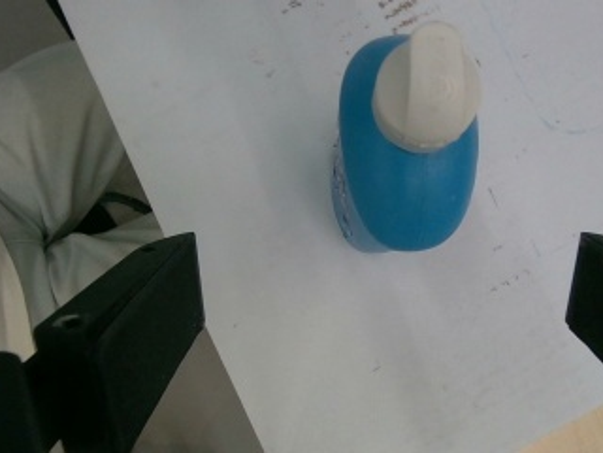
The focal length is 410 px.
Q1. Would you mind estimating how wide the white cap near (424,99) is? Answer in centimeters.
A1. 3.2

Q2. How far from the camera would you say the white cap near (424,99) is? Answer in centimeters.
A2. 11.6

